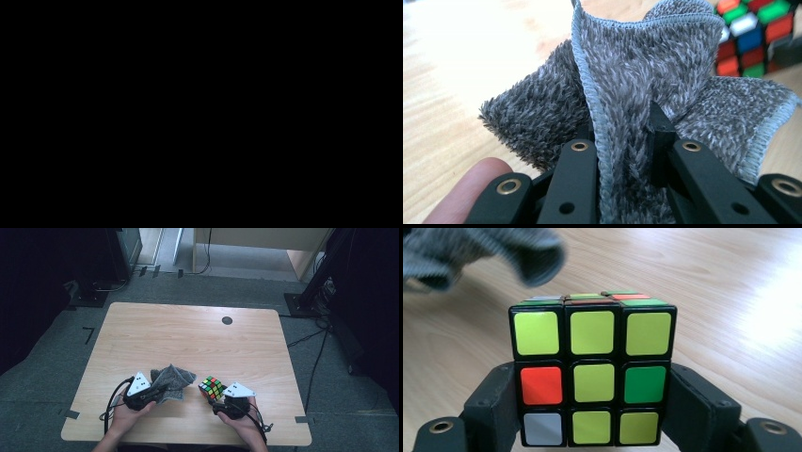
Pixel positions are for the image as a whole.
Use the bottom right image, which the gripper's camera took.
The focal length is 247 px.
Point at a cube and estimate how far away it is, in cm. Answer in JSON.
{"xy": [591, 375], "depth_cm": 8.4}
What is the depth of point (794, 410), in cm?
15.6
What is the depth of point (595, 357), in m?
0.083
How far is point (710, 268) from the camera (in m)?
0.248
